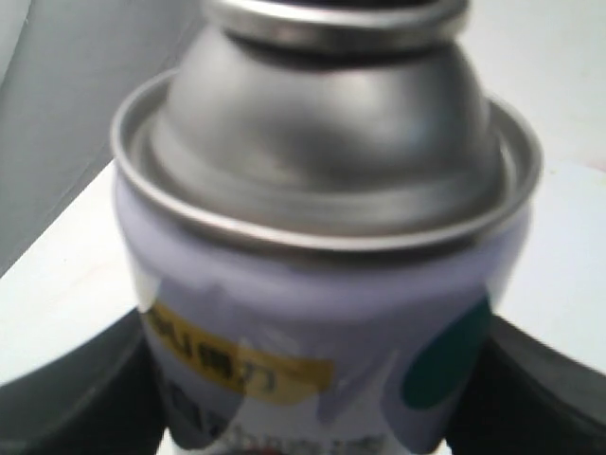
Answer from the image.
(1) Tell me if the spot at column 41, row 188 is farther away than the spot at column 62, row 255.
[1] Yes
[2] No
Solution: [1]
(2) How distant is the spot at column 109, row 306 from the spot at column 89, row 248?
[1] 0.9 inches
[2] 3.0 inches
[3] 1.6 inches
Solution: [2]
(3) Ranking the spot at column 572, row 48 and the spot at column 26, row 304 by distance from the camera, which comes out farther?
[1] the spot at column 572, row 48
[2] the spot at column 26, row 304
Solution: [2]
(4) Quick one: depth of the spot at column 109, row 306?
[1] 8.1 inches
[2] 14.9 inches
Solution: [2]
(5) please estimate depth for the spot at column 89, row 248
[1] 16.9 inches
[2] 34.5 inches
Solution: [1]
